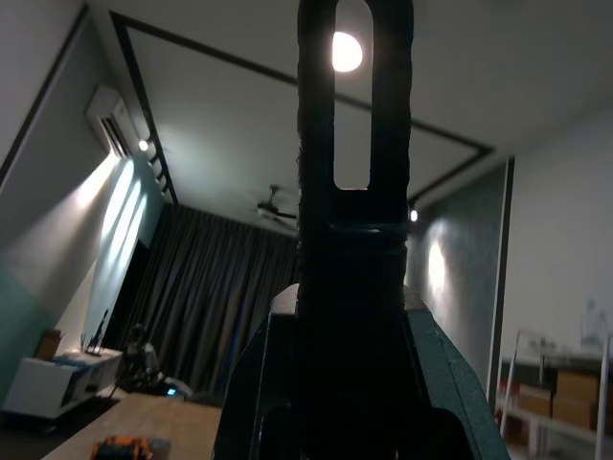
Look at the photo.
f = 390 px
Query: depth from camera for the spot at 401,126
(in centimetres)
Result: 7.2
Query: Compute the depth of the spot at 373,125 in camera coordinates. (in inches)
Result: 2.9
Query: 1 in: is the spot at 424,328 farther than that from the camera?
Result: Yep.
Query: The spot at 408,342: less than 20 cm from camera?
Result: Yep.
